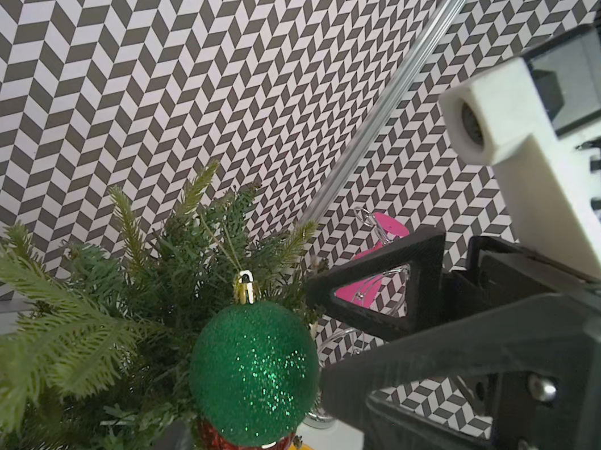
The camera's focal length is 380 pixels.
(1) How far should I advance the hand so its fingertips are level with the green bauble at [255, 354]?
Options: 51mm | 25mm | 103mm
Solution: 51mm
